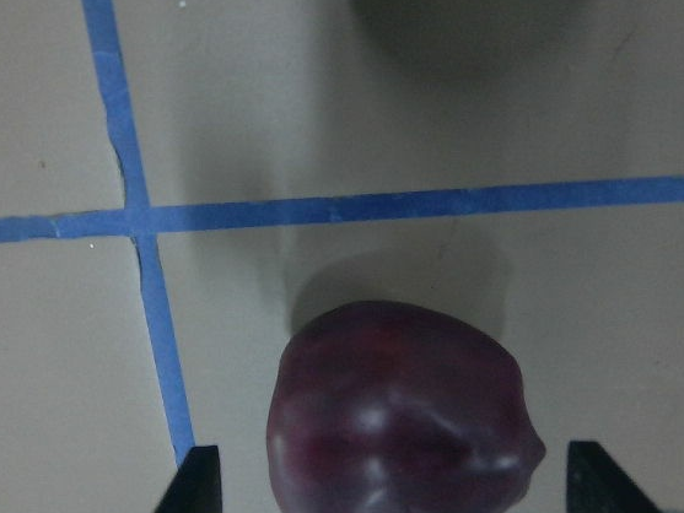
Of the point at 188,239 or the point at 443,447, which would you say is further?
the point at 188,239

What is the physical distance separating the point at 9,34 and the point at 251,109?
0.081 meters

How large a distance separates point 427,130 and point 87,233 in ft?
0.419

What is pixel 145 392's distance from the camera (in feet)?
0.759

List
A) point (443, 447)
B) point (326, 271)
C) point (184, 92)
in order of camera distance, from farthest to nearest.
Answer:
point (326, 271)
point (184, 92)
point (443, 447)

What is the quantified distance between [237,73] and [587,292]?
0.496ft

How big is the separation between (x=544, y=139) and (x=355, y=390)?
0.353ft

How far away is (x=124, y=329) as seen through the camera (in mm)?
222

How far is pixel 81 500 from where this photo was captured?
25.0 centimetres

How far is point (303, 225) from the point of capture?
207 millimetres

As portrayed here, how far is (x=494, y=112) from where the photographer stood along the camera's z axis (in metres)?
0.193

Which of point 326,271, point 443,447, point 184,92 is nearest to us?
point 443,447

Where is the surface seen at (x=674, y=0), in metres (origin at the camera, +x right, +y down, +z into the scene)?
(0.107, -0.083, 0.181)

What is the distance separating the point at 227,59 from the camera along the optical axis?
0.187 m

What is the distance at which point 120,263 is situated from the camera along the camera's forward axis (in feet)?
0.696

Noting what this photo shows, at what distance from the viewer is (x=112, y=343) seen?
0.734 ft

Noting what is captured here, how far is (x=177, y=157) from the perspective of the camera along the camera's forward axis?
198 mm

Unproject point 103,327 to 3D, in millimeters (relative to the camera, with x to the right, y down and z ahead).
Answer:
(-92, 27, 221)

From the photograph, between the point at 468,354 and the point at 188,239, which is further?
the point at 188,239

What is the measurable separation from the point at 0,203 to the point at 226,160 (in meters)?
0.083

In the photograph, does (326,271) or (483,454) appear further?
(326,271)

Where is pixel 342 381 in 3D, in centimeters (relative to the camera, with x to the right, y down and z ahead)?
(0.0, 3.7, 17.1)
